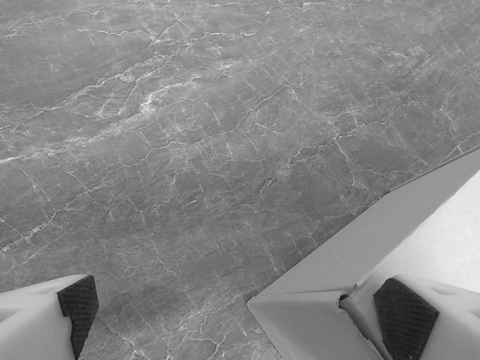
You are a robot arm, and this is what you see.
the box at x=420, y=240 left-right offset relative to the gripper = Right: 7.7 centimeters.
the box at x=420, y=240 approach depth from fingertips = 3.3 centimeters.
